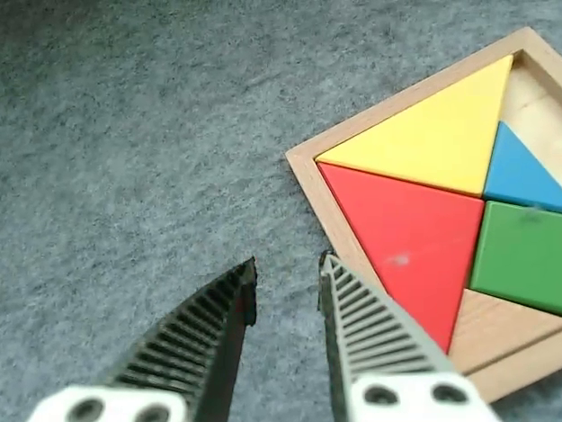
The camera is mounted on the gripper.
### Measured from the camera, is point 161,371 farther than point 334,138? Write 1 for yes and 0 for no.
0

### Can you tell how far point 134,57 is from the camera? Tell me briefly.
Maybe 25 cm.

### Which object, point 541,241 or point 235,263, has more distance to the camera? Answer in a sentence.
It would be point 235,263.

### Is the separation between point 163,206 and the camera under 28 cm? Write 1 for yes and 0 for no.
1

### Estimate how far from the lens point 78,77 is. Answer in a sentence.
It's roughly 25 cm from the lens.

